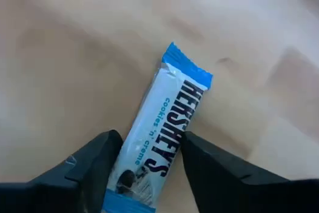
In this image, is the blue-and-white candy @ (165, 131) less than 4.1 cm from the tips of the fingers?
Yes
